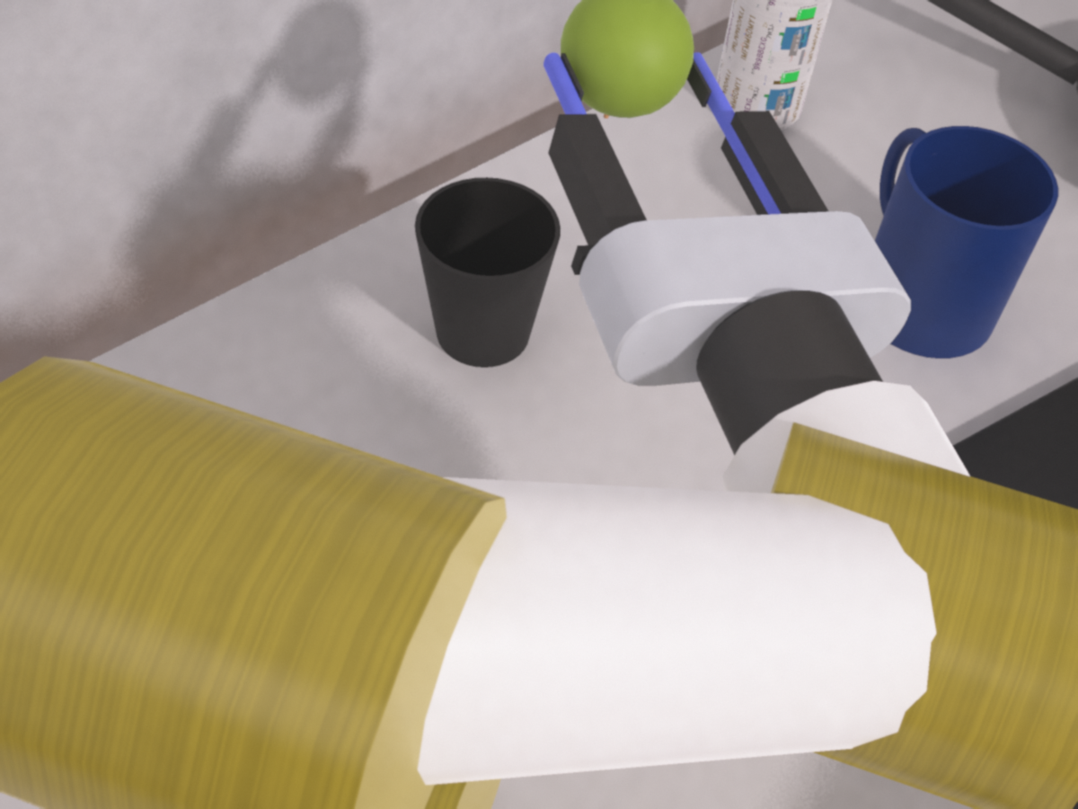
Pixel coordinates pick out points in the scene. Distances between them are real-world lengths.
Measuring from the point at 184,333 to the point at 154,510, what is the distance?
55.8 cm

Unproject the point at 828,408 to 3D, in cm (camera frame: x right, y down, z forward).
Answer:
(9.8, 0.1, 44.6)

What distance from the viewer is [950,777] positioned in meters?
0.407

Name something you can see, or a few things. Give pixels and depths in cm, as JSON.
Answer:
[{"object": "cup", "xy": [485, 245], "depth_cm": 81.8}]

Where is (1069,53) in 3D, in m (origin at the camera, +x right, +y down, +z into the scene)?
(0.392, -0.259, 0.977)

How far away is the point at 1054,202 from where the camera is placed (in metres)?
0.771

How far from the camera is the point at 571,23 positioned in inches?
23.41

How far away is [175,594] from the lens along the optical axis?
27.0 cm

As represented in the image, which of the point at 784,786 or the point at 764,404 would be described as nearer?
the point at 764,404

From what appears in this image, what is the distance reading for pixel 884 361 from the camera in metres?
0.838

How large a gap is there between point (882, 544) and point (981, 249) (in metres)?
0.422

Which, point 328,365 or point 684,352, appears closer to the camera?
point 684,352

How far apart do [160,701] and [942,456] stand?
10.96 inches

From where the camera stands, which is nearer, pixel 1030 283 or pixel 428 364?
pixel 428 364

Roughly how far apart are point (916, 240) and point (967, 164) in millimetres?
82

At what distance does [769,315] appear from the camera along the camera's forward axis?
0.483m

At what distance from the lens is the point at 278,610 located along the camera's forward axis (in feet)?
0.876

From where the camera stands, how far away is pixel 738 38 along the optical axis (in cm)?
91.8
